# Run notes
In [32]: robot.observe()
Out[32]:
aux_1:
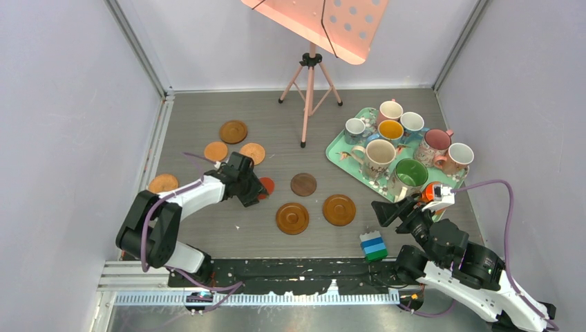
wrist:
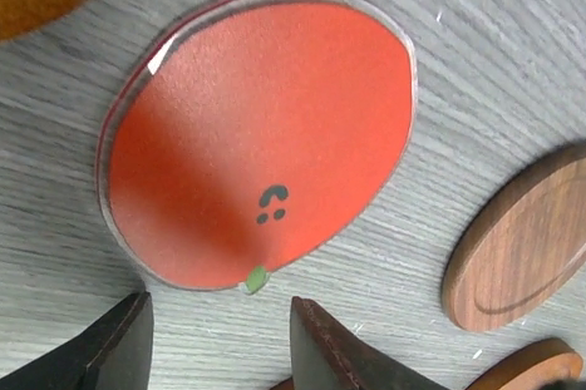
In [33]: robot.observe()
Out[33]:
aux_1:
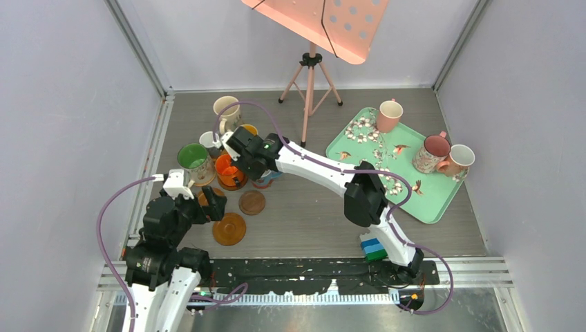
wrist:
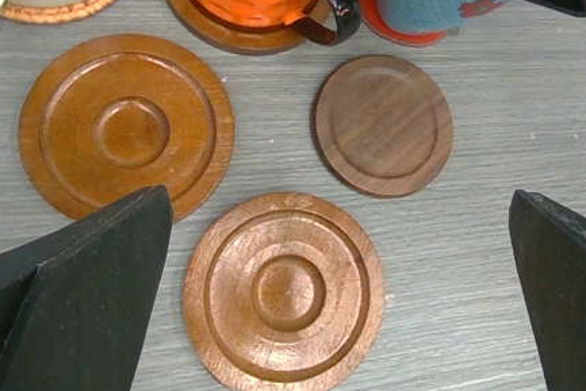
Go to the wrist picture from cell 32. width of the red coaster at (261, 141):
0.08m
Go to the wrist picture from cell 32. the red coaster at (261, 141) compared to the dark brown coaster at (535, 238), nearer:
the red coaster
